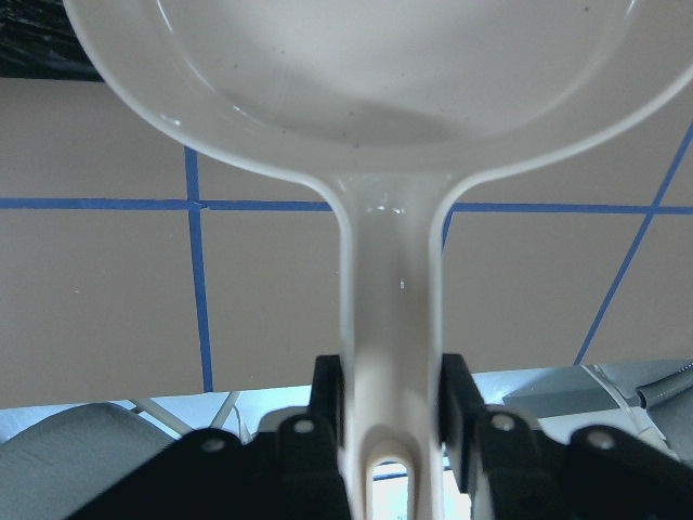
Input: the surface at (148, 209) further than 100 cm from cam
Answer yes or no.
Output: No
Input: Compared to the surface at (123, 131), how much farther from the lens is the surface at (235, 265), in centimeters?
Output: 8.6 cm
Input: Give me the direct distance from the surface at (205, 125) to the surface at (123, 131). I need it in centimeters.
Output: 24.9 cm
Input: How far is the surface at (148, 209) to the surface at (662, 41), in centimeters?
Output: 37.9 cm
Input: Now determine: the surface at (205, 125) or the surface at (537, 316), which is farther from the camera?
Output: The surface at (537, 316)
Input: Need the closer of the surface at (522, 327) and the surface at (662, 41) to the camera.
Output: The surface at (662, 41)
